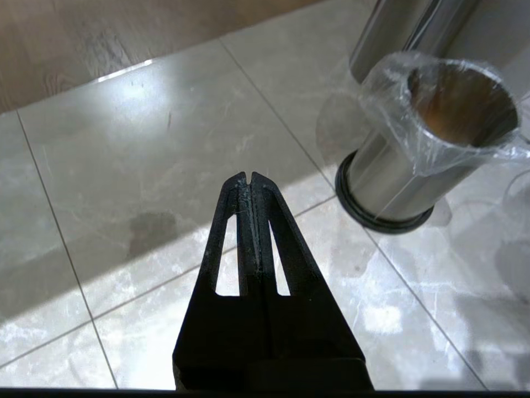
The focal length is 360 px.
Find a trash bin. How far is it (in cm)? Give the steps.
Location: (436, 103)
Edges: (375, 66), (450, 189)
Size in pixels = sqrt((450 - 375)**2 + (189 - 66)**2) = 144 px
True size ~ 26.3 cm
Depth = focal length * true size / size in pixels = 360 * 26.3 / 144 = 65.8 cm
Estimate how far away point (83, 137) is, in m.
0.912
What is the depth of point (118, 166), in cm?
87.7
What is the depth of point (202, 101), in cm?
98.1
